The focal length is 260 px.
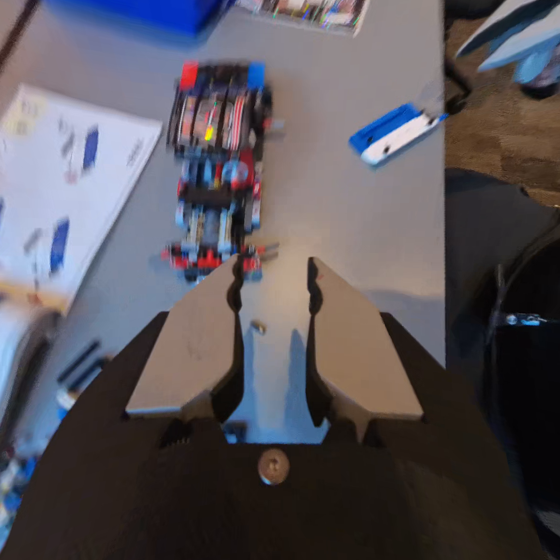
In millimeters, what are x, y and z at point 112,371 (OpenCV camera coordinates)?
(-46, 25, 72)

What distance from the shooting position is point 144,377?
0.228ft

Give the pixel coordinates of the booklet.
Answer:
[48, 180]

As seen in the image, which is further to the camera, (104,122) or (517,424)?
(104,122)

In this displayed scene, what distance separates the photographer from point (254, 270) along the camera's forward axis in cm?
24.9

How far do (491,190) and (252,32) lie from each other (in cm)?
42.2

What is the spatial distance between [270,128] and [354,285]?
0.217 meters

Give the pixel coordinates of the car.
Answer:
(219,170)

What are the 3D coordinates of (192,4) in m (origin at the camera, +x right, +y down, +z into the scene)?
(-0.105, -0.331, 0.320)

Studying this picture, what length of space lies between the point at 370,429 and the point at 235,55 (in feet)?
1.497

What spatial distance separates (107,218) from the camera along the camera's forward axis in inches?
11.33

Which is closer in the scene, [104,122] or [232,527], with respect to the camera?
[232,527]

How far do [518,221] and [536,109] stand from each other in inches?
49.41

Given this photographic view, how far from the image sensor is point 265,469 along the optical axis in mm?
51

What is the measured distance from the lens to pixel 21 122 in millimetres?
323

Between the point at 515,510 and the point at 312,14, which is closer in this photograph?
the point at 515,510

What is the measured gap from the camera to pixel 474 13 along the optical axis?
0.746 m

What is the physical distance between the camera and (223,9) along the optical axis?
1.251 feet

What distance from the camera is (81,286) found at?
0.885ft
